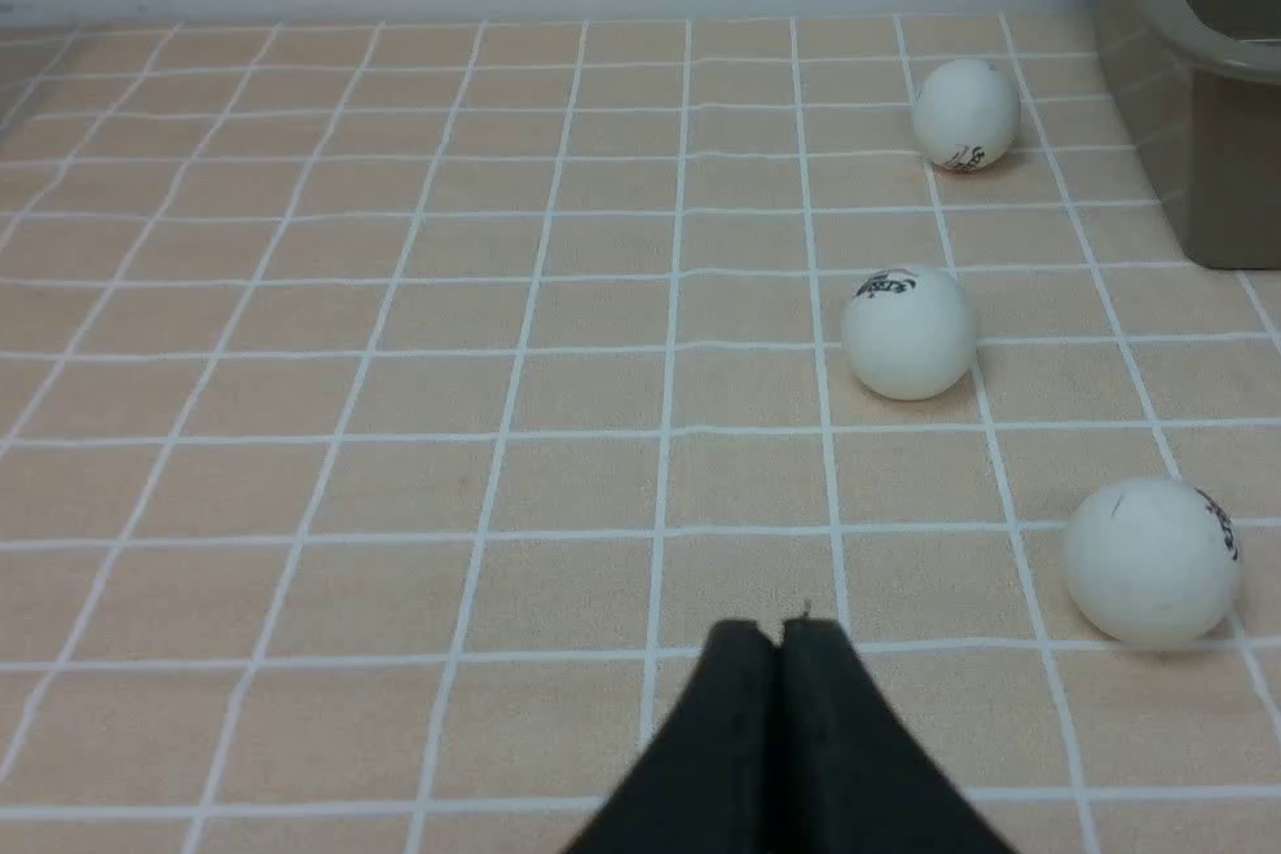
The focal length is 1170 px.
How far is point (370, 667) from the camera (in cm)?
28.1
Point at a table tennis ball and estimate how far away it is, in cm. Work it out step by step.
Position in the image: (1153, 562)
Opposite edges: (1131, 479), (1173, 647)
Size in the image = √((1173 - 1131)² + (647 - 479)²) = 173 px
True size ≈ 4.0 cm
Distance from the camera = focal length × true size / size in the image = 1170 × 4.0 / 173 = 27.1 cm
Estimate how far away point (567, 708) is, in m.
0.271
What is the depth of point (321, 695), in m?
0.275
